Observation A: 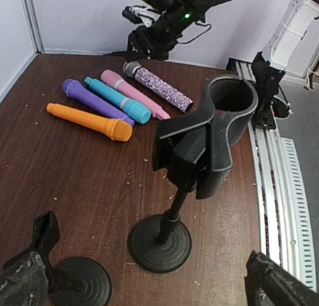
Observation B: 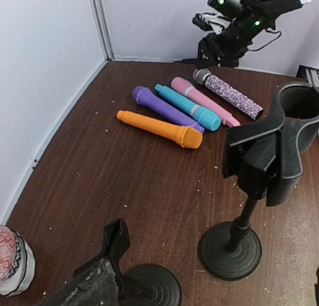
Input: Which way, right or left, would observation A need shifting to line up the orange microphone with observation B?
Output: right
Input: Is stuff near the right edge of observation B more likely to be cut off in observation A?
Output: no
